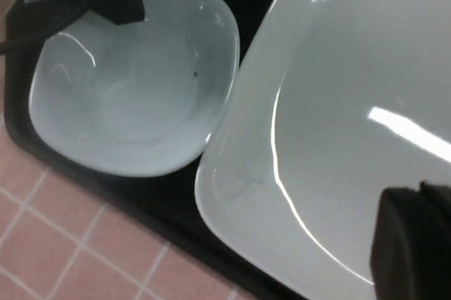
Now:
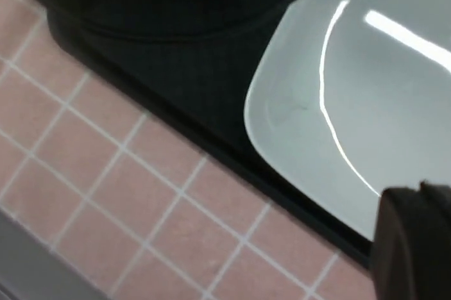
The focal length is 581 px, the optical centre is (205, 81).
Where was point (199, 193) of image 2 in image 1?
[161, 286]
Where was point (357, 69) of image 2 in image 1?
[308, 138]
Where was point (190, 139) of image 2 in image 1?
[147, 227]
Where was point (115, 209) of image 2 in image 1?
out of view
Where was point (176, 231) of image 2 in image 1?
out of view
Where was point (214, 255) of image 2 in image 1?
out of view
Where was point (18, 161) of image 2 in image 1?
out of view
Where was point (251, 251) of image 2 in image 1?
out of view
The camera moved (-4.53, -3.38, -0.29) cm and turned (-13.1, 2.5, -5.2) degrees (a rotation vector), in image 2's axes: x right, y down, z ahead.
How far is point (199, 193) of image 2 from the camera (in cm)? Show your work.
Same point in image 1: (161, 286)
Lens distortion: small
Without the rotation = (161, 286) rotated by (13.1, -2.5, 5.2) degrees = (126, 141)
Parallax in x = 126 − 199 = -73 px
Pixels from centre = 126 − 205 = -79 px
Depth = (focal length × move right − pixels from centre × move ahead) / parallax = (581 × (-4.53) − (-79) × (-0.29)) / (-73) = (-2631.93 − 22.91) / (-73) = -2654.84 / (-73) = 36.4 cm
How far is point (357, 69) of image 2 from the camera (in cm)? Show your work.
Same point in image 1: (308, 138)
Lens distortion: small
Without the rotation = (308, 138) rotated by (13.1, -2.5, 5.2) degrees = (283, 13)
Parallax in x = 283 − 357 = -74 px
Pixels from centre = 283 − 205 = 78 px
Depth = (focal length × move right − pixels from centre × move ahead) / parallax = (581 × (-4.53) − 78 × (-0.29)) / (-74) = (-2631.93 − (-22.62)) / (-74) = -2609.31 / (-74) = 35.3 cm
